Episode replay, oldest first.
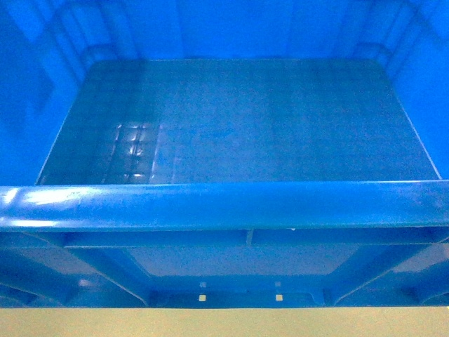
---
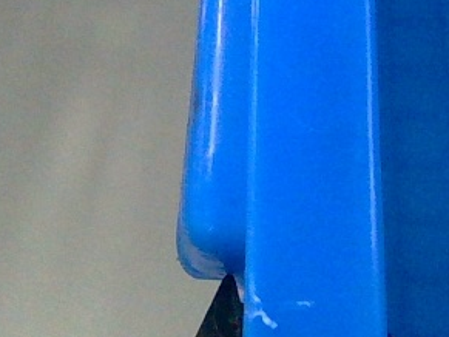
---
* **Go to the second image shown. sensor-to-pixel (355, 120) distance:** 7 centimeters.
